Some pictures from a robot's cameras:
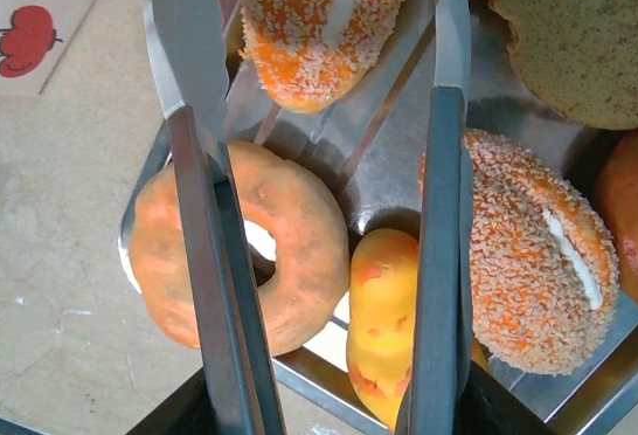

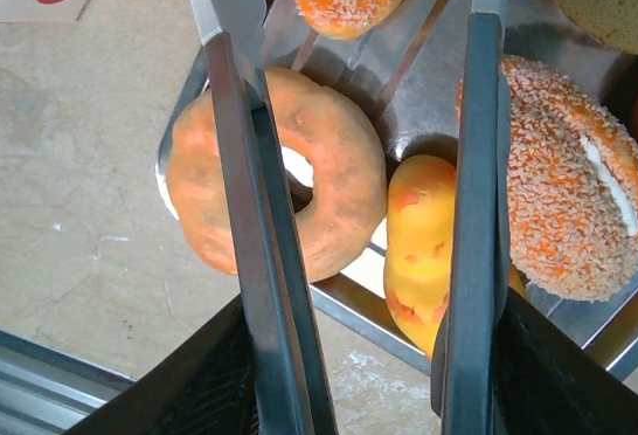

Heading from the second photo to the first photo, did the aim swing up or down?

up

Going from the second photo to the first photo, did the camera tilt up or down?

up

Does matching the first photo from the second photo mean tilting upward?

yes

